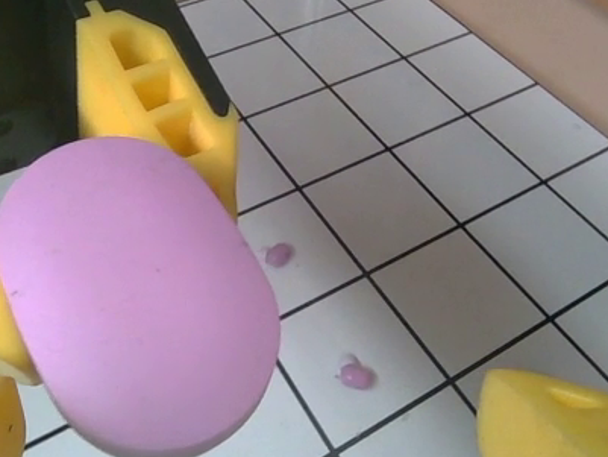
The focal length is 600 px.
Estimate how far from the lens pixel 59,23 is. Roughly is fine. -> 5 inches
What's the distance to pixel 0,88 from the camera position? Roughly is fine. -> 6 inches
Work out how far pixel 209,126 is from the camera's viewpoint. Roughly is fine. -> 5 inches
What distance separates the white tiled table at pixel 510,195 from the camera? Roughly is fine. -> 22 inches
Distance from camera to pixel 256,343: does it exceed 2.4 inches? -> yes
